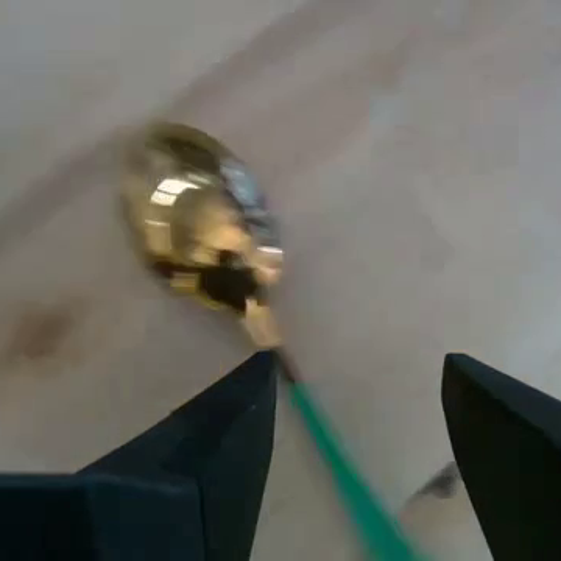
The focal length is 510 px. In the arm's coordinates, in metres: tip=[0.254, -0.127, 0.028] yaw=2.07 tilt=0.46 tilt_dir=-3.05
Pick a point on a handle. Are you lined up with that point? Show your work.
Handle: pixel (326, 444)
Spot straight below the gripper: (315, 362)
Error right in the image ≈ 0.004 m
Error up in the image ≈ -0.023 m
Image right, in the arm's axes = (cos(yaw), sin(yaw)) = (cos(2.07), sin(2.07)) = (-0.479, 0.878)
Image up, in the arm's axes = (-sin(yaw), cos(yaw)) = (-0.878, -0.479)
Move = error right * image right + error up * image up = 0.004 * (-0.479, 0.878) + (-0.023) * (-0.878, -0.479) = (0.018, 0.015) m
Goal = tip + move = (0.254, -0.127) + (0.018, 0.015) = (0.272, -0.112) m
Length of the move = sqrt(0.018^2 + 0.015^2) = 0.023 m
Lined up (within 0.02 m)? 0.023 >= 0.02, so no
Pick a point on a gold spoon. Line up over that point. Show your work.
Gold spoon: pixel (204, 220)
Spot straight below the gripper: (315, 362)
Error right in the image ≈ -0.030 m
Error up in the image ≈ 0.037 m
Image right, in the arm's axes = (cos(yaw), sin(yaw)) = (cos(2.07), sin(2.07)) = (-0.479, 0.878)
Image up, in the arm's axes = (-sin(yaw), cos(yaw)) = (-0.878, -0.479)
Move = error right * image right + error up * image up = -0.030 * (-0.479, 0.878) + 0.037 * (-0.878, -0.479) = (-0.018, -0.044) m
Goal = tip + move = (0.254, -0.127) + (-0.018, -0.044) = (0.236, -0.171) m
Length of the move = sqrt((-0.018)^2 + (-0.044)^2) = 0.048 m
Lined up to begin with (within 0.02 m)? 0.048 >= 0.02, so no
